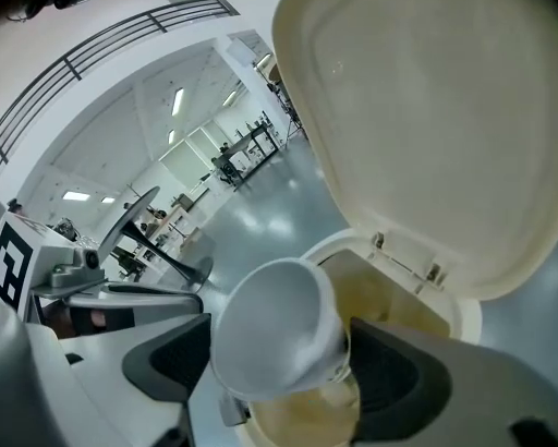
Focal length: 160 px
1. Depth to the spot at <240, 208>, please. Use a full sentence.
The depth of the spot at <240, 208> is 187 cm.
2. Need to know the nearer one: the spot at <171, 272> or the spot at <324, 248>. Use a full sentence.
Comparing the spot at <171, 272> with the spot at <324, 248>, the nearer to the camera is the spot at <324, 248>.
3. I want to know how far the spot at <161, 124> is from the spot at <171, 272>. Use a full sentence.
The direct distance between the spot at <161, 124> and the spot at <171, 272> works out to 453 cm.
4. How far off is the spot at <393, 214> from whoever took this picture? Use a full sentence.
Along the camera's viewing axis, the spot at <393, 214> is 15 cm out.
